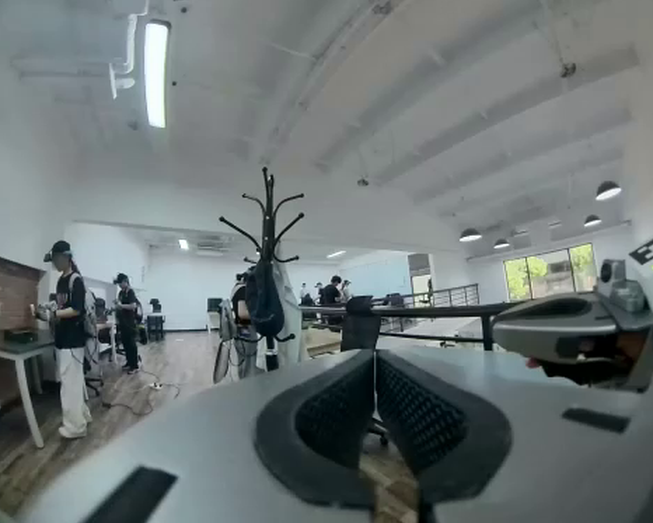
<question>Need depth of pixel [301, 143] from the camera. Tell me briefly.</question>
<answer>Close to 3.16 m.</answer>
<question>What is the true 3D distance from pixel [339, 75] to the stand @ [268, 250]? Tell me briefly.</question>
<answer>Close to 2.32 m.</answer>
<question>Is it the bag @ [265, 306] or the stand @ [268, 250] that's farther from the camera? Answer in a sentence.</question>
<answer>My answer is the stand.</answer>
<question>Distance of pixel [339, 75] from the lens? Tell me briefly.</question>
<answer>Roughly 1.90 m.</answer>
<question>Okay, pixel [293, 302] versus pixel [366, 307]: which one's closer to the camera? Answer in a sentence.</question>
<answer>Pixel [293, 302] is in front.</answer>
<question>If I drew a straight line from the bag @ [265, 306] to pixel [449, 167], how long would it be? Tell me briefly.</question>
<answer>Straight line: 4.57 m.</answer>
